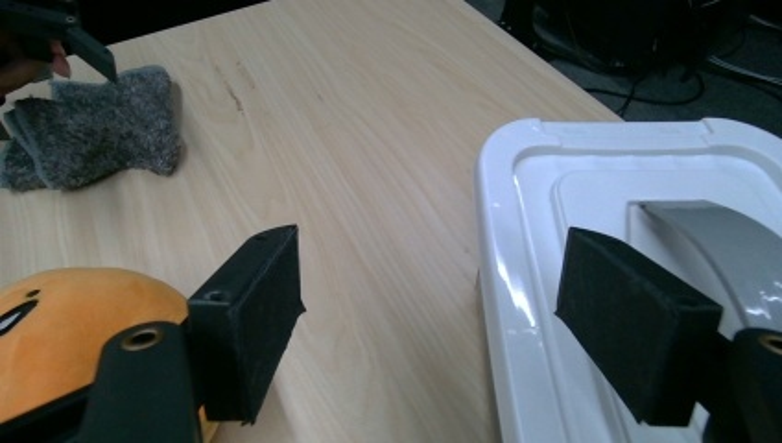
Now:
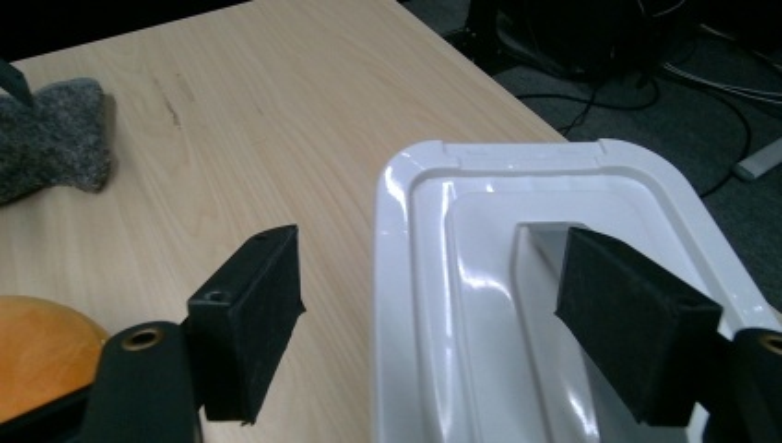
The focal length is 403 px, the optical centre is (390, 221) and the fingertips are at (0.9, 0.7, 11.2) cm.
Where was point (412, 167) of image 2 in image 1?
[513, 144]
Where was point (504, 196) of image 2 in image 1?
[609, 174]
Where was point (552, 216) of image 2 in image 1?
[664, 195]
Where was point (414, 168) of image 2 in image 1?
[515, 146]
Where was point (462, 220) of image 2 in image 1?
[569, 196]
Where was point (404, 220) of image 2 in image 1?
[511, 195]
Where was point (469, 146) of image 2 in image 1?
[568, 125]
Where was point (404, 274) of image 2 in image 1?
[518, 248]
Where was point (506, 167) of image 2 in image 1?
[608, 145]
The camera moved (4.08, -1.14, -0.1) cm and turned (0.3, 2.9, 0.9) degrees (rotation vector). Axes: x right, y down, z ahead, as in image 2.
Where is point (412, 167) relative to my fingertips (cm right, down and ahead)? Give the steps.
Same point in image 1: (513, 144)
Lens distortion: small
Corrected for the turn = (513, 144) rotated by (-0.3, -2.9, -0.9) degrees = (490, 146)
Disparity in x = 490 − 412 = 78 px
Pixels from centre = 490 − 390 = 100 px
Depth = (focal length × move right − pixels from centre × move ahead) ÷ disparity = (403 × 4.08 − 100 × (-0.1)) ÷ 78 = (1644.24 − (-10)) ÷ 78 = 1654.24 ÷ 78 = 21.2 cm
Right of the camera = (x − centre x) × depth ÷ focal length = (412 − 390) × 21.2 ÷ 403 = 1.2 cm
Down from the camera = (y − centre y) × depth ÷ focal length = (167 − 221) × 21.2 ÷ 403 = -2.8 cm
Offset = (right, down, depth) − fingertips = (1.2, -2.8, 21.2) − (0.9, 0.7, 11.2) = (0.3, -3.5, 10.0) cm
Between the fingers? no
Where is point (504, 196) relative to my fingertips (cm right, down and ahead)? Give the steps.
Same point in image 1: (609, 174)
Lens distortion: small
Corrected for the turn = (609, 174) rotated by (-0.3, -2.9, -0.9) degrees = (582, 174)
Disparity in x = 582 − 504 = 78 px
Pixels from centre = 582 − 390 = 192 px
Depth = (focal length × move right − pixels from centre × move ahead) ÷ disparity = (403 × 4.08 − 192 × (-0.1)) ÷ 78 = (1644.24 − (-19.2)) ÷ 78 = 1663.44 ÷ 78 = 21.3 cm
Right of the camera = (x − centre x) × depth ÷ focal length = (504 − 390) × 21.3 ÷ 403 = 6.0 cm
Down from the camera = (y − centre y) × depth ÷ focal length = (196 − 221) × 21.3 ÷ 403 = -1.3 cm
Offset = (right, down, depth) − fingertips = (6.0, -1.3, 21.3) − (0.9, 0.7, 11.2) = (5.1, -2.0, 10.1) cm
Between the fingers? no
